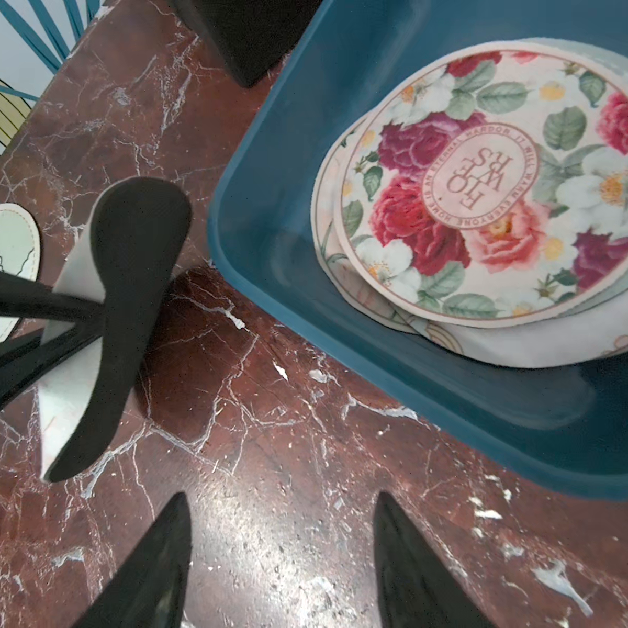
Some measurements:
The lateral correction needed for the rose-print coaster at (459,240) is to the right.
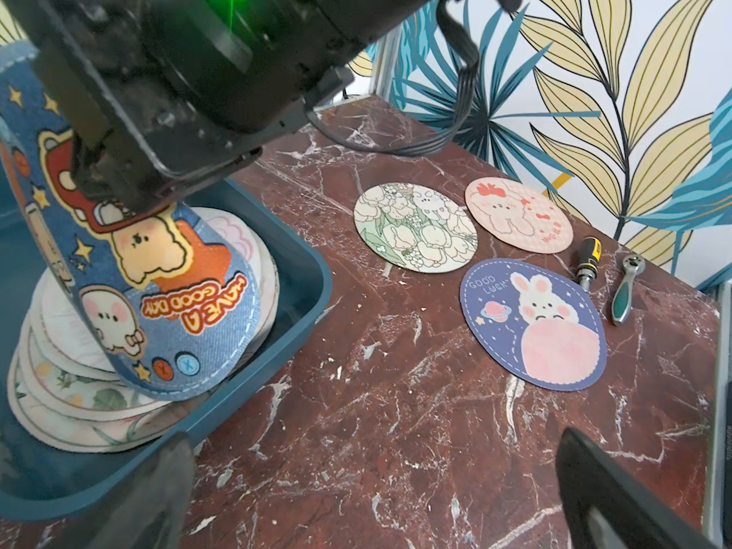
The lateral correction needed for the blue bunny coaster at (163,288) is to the left.
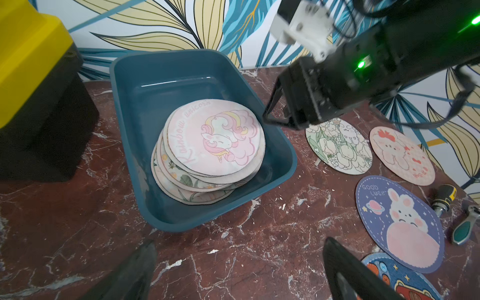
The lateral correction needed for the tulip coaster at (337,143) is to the right.
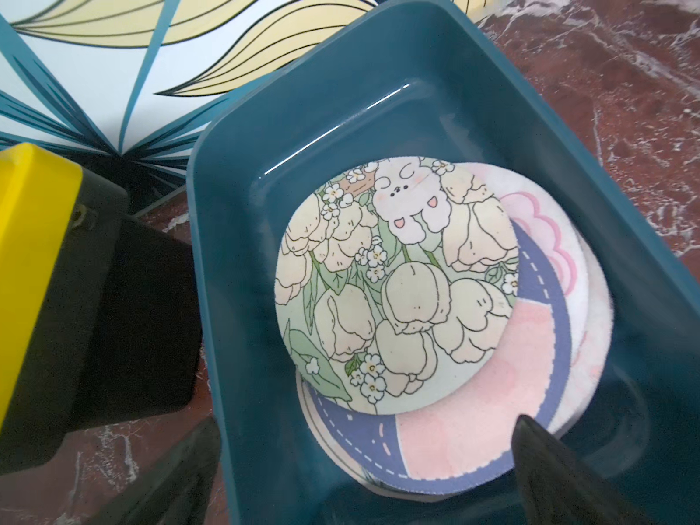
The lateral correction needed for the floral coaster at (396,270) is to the right.
